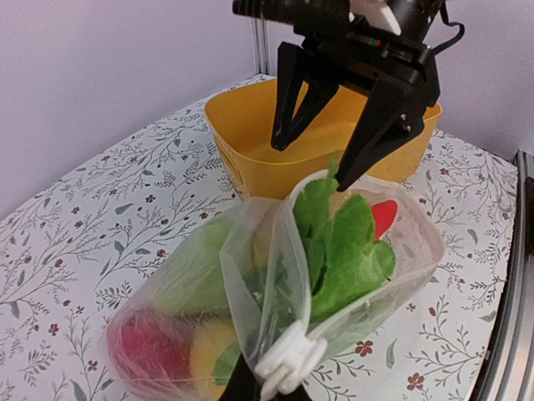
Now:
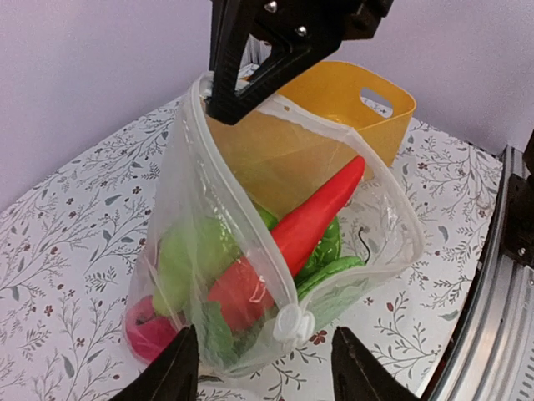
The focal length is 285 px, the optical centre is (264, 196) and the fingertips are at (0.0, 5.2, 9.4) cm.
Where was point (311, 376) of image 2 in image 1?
[361, 390]
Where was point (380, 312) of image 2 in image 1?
[423, 318]
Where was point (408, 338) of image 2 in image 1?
[453, 342]
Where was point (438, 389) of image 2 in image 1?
[485, 391]
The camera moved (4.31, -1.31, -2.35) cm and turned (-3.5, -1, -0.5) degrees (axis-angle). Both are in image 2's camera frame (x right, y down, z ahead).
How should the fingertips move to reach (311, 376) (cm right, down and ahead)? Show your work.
Same point in image 1: (361, 390)
Lens distortion: too large to triangulate
Estimated depth ≈ 23.7 cm
Right of the camera ≈ 4.6 cm
Down from the camera ≈ 17.4 cm
From the fingertips = (right, down, depth) - fingertips = (4.6, 17.4, 23.7) - (0.0, 5.2, 9.4) = (4.6, 12.2, 14.3) cm
If I closed now, would that point be between the fingertips? no
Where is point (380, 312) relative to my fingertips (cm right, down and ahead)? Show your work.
Same point in image 1: (423, 318)
Lens distortion: too large to triangulate
Estimated depth ≈ 27.4 cm
Right of the camera ≈ 12.5 cm
Down from the camera ≈ 12.6 cm
From the fingertips = (right, down, depth) - fingertips = (12.5, 12.6, 27.4) - (0.0, 5.2, 9.4) = (12.5, 7.4, 18.0) cm
If I closed now, would that point be between the fingertips? no
